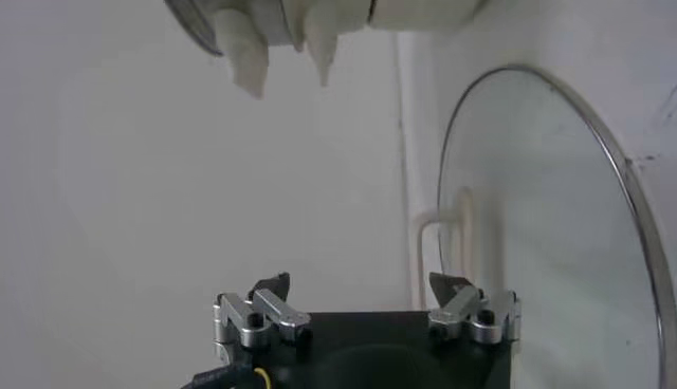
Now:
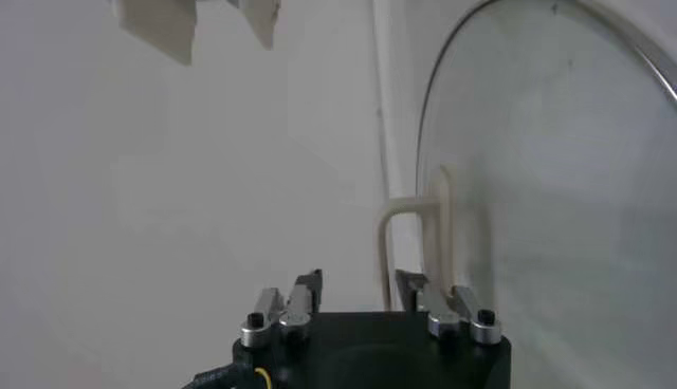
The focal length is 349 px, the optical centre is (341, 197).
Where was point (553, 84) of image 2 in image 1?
[549, 140]
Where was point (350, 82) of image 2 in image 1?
[374, 100]
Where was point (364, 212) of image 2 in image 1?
[385, 216]
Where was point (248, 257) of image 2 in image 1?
[280, 255]
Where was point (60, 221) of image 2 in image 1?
[115, 221]
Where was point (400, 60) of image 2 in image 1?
[423, 87]
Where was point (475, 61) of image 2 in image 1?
[492, 109]
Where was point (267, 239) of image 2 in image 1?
[297, 239]
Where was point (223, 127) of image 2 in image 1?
[260, 139]
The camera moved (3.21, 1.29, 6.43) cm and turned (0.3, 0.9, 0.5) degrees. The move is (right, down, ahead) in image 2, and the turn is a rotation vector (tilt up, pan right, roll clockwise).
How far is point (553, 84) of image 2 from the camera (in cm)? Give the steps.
Match in image 1: (549, 140)
Lens distortion: small
With the camera's turn undone = (549, 140) rotated by (-0.3, -0.9, -0.5) degrees = (541, 141)
Parallax in y = 141 − 84 = 57 px
Pixels from centre = 141 − 197 = -56 px
Depth = (focal length × move down − pixels from centre × move ahead) ÷ parallax = (349 × 1.29 − (-56) × 6.43) ÷ 57 = (450.21 − (-360.08)) ÷ 57 = 810.29 ÷ 57 = 14.2 cm
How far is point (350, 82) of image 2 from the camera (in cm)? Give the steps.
Match in image 1: (374, 100)
Lens distortion: small
With the camera's turn undone = (374, 100) rotated by (-0.3, -0.9, -0.5) degrees = (368, 102)
Parallax in y = 102 − 82 = 20 px
Pixels from centre = 102 − 197 = -95 px
Depth = (focal length × move down − pixels from centre × move ahead) ÷ parallax = (349 × 1.29 − (-95) × 6.43) ÷ 20 = (450.21 − (-610.85)) ÷ 20 = 1061.06 ÷ 20 = 53.1 cm
